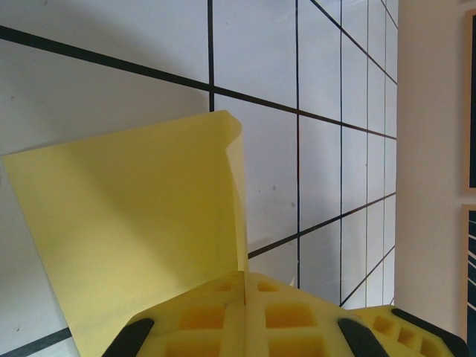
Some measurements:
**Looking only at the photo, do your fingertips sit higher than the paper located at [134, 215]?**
no

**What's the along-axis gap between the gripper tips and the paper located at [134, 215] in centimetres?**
about 3.4 centimetres

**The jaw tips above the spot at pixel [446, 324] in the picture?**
yes

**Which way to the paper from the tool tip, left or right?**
left

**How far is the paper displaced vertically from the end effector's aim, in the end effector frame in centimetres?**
0.5 centimetres up

